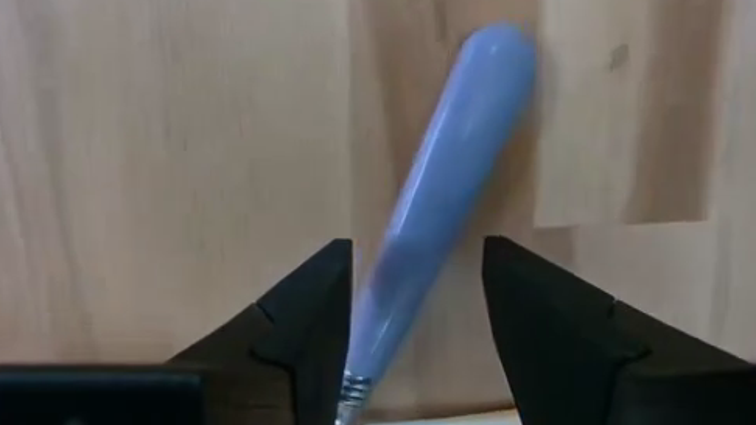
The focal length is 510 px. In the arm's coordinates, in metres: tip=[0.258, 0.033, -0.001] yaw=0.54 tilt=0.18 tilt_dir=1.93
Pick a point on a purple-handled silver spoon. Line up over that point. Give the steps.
Purple-handled silver spoon: pixel (437, 203)
Spot straight below the gripper: (421, 254)
Error right in the picture ~ 0.004 m
Error up in the picture ~ 0.012 m
Picture right, in the arm's axes = (cos(yaw), sin(yaw)) = (cos(0.54), sin(0.54)) = (0.858, 0.514)
Picture up, in the arm's axes = (-sin(yaw), cos(yaw)) = (-0.514, 0.858)
Move = error right * picture right + error up * picture up = 0.004 * (0.858, 0.514) + 0.012 * (-0.514, 0.858) = (-0.003, 0.012) m
New position = tip + move = (0.258, 0.033) + (-0.003, 0.012) = (0.255, 0.045) m
Length of the move = sqrt((-0.003)**2 + 0.012**2) = 0.012 m
Lined up to begin with (within 0.02 m)? 0.012 < 0.02, so yes
